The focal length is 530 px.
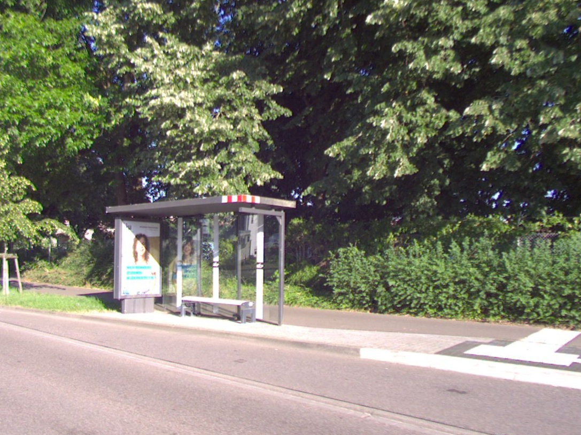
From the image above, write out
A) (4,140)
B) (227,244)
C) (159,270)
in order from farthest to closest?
1. (227,244)
2. (4,140)
3. (159,270)

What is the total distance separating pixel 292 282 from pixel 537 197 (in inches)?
282

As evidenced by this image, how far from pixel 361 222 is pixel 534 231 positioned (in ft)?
14.0

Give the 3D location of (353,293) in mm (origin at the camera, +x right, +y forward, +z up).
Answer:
(1471, 13159, -1796)

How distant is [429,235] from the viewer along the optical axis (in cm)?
1540

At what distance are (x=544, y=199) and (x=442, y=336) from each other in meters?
6.23

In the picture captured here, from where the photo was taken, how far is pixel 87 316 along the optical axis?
11.8 m

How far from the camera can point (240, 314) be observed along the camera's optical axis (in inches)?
498

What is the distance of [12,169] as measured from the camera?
15483 mm

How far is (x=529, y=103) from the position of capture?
33.3 feet

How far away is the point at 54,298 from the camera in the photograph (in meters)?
16.3

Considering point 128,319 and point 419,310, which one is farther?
point 419,310

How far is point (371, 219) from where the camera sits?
54.9 ft

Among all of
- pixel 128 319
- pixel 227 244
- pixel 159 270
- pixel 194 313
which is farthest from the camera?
pixel 227 244

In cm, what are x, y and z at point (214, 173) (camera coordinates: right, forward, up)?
(-175, 1211, 98)

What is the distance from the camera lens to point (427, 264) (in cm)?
1244

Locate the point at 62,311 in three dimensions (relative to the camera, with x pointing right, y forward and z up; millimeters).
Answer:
(-5523, 12296, -2226)

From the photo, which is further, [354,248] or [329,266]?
[329,266]

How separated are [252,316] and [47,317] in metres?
4.96

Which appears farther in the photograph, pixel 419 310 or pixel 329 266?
pixel 329 266

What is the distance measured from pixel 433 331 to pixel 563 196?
339 inches

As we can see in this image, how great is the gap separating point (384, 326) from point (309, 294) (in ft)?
13.2

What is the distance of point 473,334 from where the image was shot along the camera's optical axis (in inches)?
371
